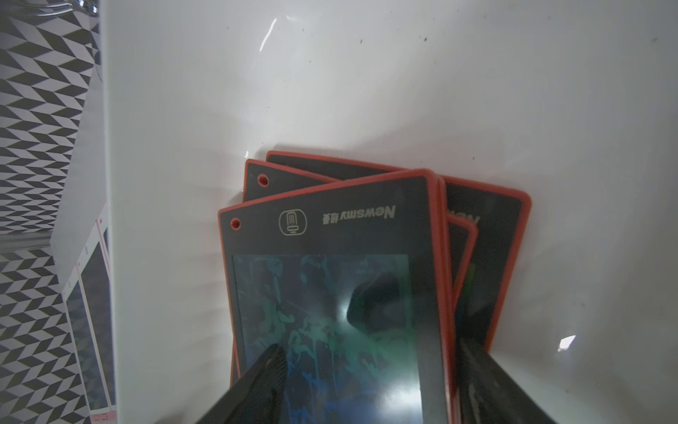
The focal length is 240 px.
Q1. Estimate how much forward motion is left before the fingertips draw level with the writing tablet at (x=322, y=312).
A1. About 1.3 centimeters.

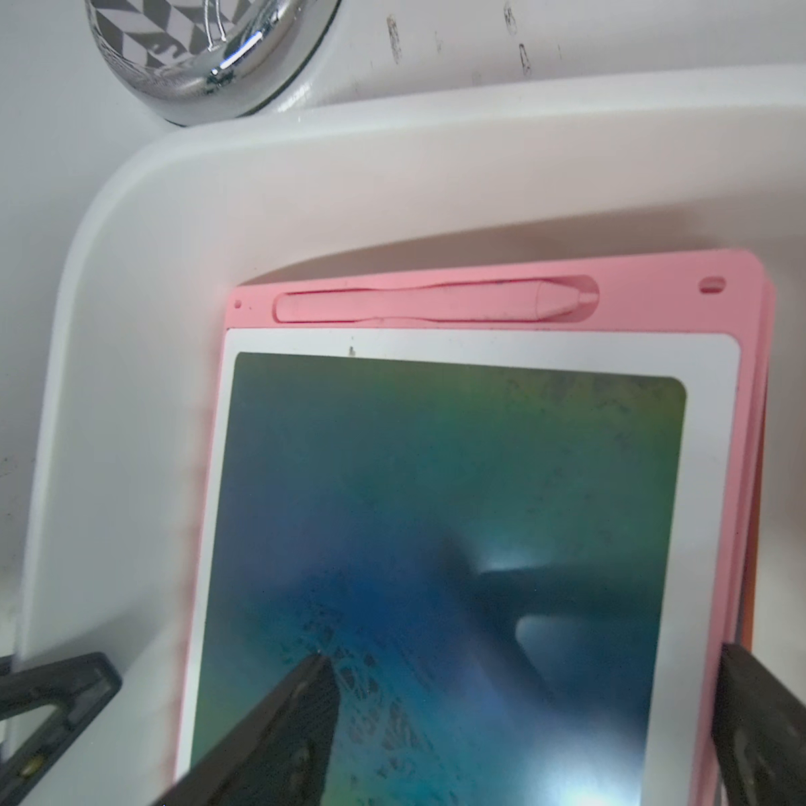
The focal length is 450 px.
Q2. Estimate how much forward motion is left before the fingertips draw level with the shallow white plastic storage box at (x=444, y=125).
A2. About 6.1 centimeters.

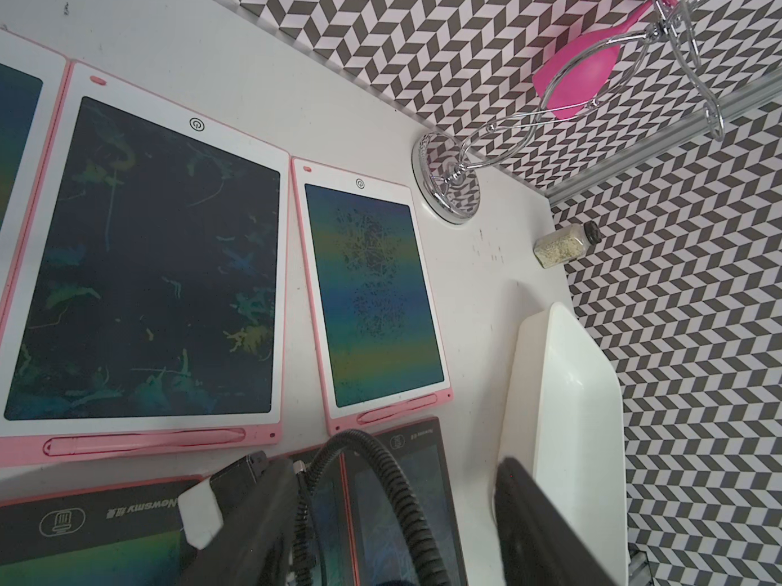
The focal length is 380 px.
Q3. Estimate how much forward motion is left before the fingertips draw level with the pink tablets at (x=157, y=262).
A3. About 22.0 centimeters.

